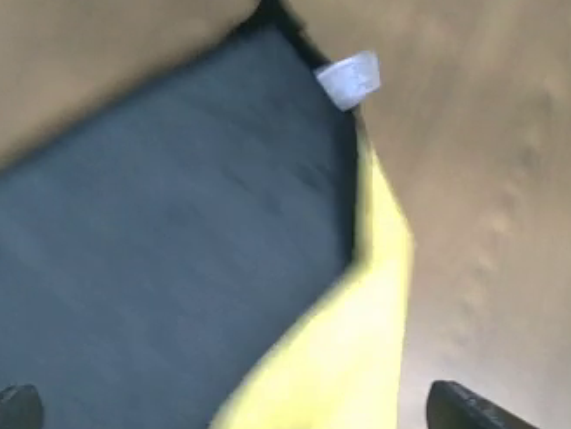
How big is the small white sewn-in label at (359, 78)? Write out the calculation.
Physical size: about 2.9 cm
Edge pixels: (326, 92), (378, 71)
Apparent size = sqrt((378 - 326)^2 + (92 - 71)^2) = 56 px
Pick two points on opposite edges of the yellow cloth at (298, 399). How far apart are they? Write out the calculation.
Physical size: about 6.9 cm
Edge pixels: (233, 393), (396, 408)
Apparent size = sqrt((396 - 233)^2 + (408 - 393)^2) = 164 px
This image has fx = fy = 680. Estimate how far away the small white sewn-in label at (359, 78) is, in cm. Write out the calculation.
Distance = focal length * physical size / apparent size = 680 * 2.9 / 56 = 35.2 cm
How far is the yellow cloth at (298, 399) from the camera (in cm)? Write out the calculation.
Distance = focal length * physical size / apparent size = 680 * 6.9 / 164 = 28.6 cm
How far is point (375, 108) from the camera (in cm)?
33.1
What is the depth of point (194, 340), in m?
0.290
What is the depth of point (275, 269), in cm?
30.3
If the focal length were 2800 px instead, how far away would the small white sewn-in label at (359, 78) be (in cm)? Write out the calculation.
Distance = focal length * physical size / apparent size = 2800 * 2.9 / 56 = 145.0 cm
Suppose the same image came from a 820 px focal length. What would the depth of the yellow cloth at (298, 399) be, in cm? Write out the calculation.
Distance = focal length * physical size / apparent size = 820 * 6.9 / 164 = 34.5 cm
